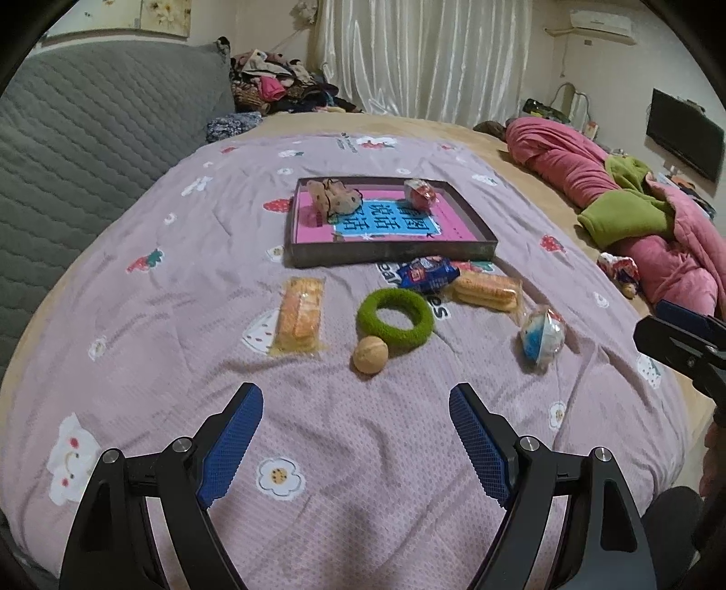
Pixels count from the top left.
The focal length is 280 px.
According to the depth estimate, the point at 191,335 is 25.5 cm from the camera.
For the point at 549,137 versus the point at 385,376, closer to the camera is the point at 385,376.
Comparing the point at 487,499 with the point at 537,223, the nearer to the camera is the point at 487,499.
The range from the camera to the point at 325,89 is 168.0 cm.
